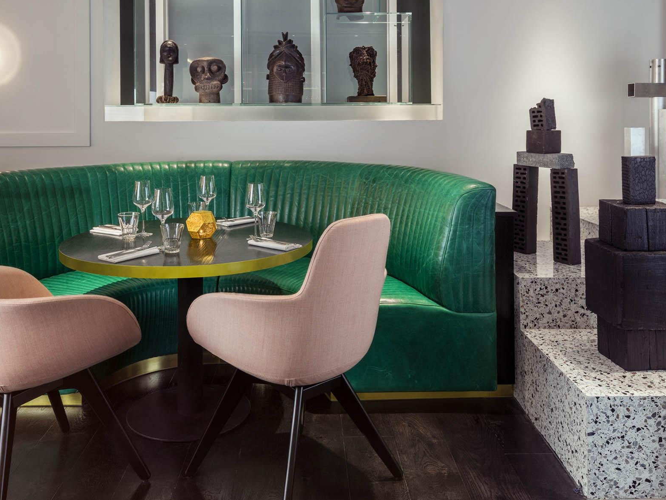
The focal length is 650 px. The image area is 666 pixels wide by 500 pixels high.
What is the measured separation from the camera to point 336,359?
1973mm

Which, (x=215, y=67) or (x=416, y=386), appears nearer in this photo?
(x=416, y=386)

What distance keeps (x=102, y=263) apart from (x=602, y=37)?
3352mm

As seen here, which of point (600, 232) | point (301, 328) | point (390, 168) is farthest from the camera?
point (390, 168)

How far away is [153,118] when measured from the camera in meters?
3.98

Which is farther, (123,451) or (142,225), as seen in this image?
(142,225)

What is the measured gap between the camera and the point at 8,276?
238 cm

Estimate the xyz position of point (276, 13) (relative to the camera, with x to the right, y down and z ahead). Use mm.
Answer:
(-351, -1473, 4011)

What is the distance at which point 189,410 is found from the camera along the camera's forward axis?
269 centimetres

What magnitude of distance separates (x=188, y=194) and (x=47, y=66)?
3.92ft

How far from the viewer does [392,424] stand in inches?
106

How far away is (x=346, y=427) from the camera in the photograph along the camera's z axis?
264 centimetres

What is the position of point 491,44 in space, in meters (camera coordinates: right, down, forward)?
(0.97, -1.26, 3.97)

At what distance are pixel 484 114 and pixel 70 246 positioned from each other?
2.63 metres

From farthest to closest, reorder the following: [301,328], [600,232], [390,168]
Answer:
[390,168]
[600,232]
[301,328]

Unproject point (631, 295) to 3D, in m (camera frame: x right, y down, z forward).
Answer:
(1.02, 0.15, 2.22)

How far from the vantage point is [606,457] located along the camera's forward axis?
2.11 m

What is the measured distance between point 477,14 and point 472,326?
2.09 metres

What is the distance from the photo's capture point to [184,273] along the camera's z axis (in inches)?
81.6

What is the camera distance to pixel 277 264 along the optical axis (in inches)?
88.5

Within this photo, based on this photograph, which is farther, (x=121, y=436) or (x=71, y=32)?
(x=71, y=32)

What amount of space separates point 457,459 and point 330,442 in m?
0.48

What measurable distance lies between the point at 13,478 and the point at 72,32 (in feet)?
8.84
